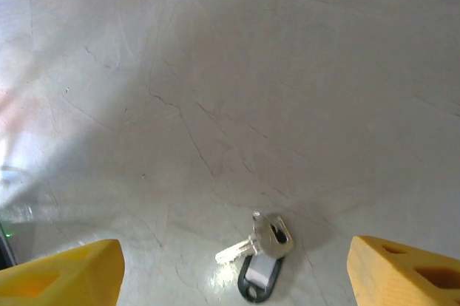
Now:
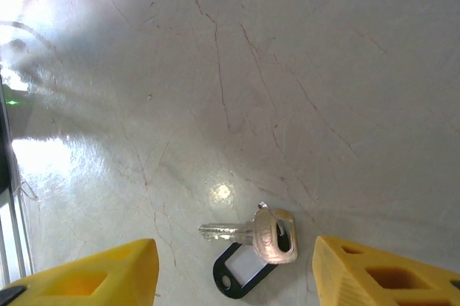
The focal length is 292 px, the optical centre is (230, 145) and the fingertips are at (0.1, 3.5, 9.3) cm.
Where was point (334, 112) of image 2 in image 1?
[278, 135]
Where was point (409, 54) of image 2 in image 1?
[306, 84]
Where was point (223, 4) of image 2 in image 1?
[180, 93]
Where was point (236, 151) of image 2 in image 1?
[223, 188]
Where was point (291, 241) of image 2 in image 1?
[284, 233]
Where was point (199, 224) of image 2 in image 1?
[214, 256]
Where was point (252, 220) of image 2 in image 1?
[253, 232]
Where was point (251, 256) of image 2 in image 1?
[262, 261]
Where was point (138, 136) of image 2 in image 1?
[143, 210]
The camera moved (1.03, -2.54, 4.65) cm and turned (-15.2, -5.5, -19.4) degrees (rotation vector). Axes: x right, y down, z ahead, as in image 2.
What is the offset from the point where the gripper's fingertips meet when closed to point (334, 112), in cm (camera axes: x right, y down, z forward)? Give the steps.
Match in image 1: (278, 135)
Lens distortion: small
With the camera's turn undone = (278, 135) rotated by (15.2, 5.5, 19.4) degrees = (324, 78)
Parallax in y = 78 − 112 = -34 px
Pixels from centre = 78 − 145 = -67 px
Depth = (focal length × move down − pixels from centre × move ahead) / parallax = (292 × (-2.54) − (-67) × 4.65) / (-34) = (-741.68 − (-311.55)) / (-34) = -430.13 / (-34) = 12.7 cm
Right of the camera = (x − centre x) × depth / focal length = (334 − 230) × 12.7 / 292 = 4.5 cm
Down from the camera = (y − centre y) × depth / focal length = (112 − 145) × 12.7 / 292 = -1.4 cm
From the fingertips = (right, down, depth) − fingertips = (4.5, -1.4, 12.7) − (0.1, 3.5, 9.3) = (4.4, -4.9, 3.4) cm
If I closed now, would that point be between the fingertips? no
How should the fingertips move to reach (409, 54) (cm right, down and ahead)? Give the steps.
Match in image 1: (306, 84)
Lens distortion: small
With the camera's turn undone = (306, 84) rotated by (15.2, 5.5, 19.4) degrees = (377, 33)
Parallax in x = 377 − 409 = -32 px
Pixels from centre = 377 − 230 = 147 px
Depth = (focal length × move right − pixels from centre × move ahead) / parallax = (292 × 1.03 − 147 × 4.65) / (-32) = (300.76 − 683.55) / (-32) = -382.79 / (-32) = 12.0 cm
Right of the camera ≈ 7.5 cm
Down from the camera ≈ -3.8 cm
From the fingertips = (right, down, depth) − fingertips = (7.5, -3.8, 12.0) − (0.1, 3.5, 9.3) = (7.4, -7.3, 2.7) cm
If I closed now, would that point be between the fingertips? no
